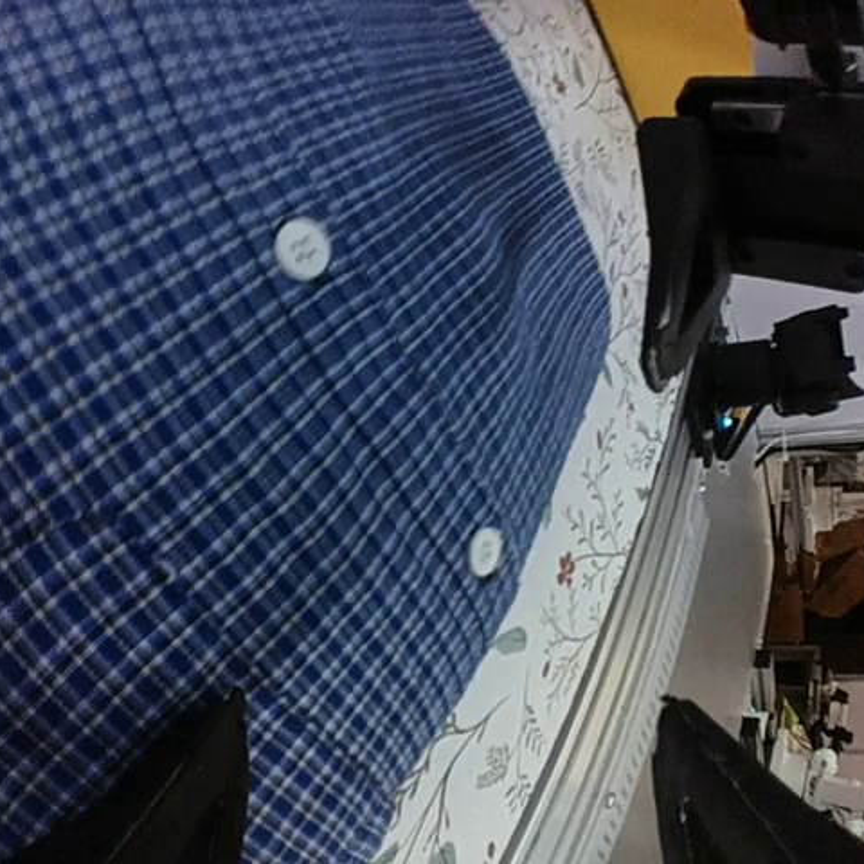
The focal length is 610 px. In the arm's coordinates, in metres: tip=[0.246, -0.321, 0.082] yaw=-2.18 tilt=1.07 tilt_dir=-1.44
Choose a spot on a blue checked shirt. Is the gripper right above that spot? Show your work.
Blue checked shirt: pixel (184, 472)
Spot straight below the gripper: (304, 695)
Error right in the image ≈ -0.029 m
Error up in the image ≈ 0.045 m
Image right, in the arm's axes = (cos(yaw), sin(yaw)) = (cos(-2.18), sin(-2.18)) = (-0.572, -0.820)
Image up, in the arm's axes = (-sin(yaw), cos(yaw)) = (0.820, -0.572)
Move = error right × image right + error up × image up = -0.029 × (-0.572, -0.820) + 0.045 × (0.820, -0.572) = (0.053, -0.002) m
Target = tip + move = (0.246, -0.321) + (0.053, -0.002) = (0.299, -0.323) m
Distance to move = √(0.053² + (-0.002)²) = 0.053 m
Lined up (within 0.02 m)? 0.053 ≥ 0.02, so no
